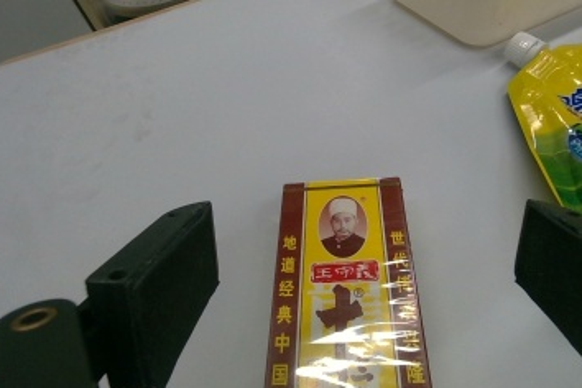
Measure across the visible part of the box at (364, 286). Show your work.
True size ≈ 5.6 cm
Opposite edges: (275, 286), (415, 286)
Size in the image = 415 − 275 = 140 px
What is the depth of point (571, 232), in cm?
7.7
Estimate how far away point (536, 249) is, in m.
0.089
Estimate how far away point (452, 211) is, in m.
0.188
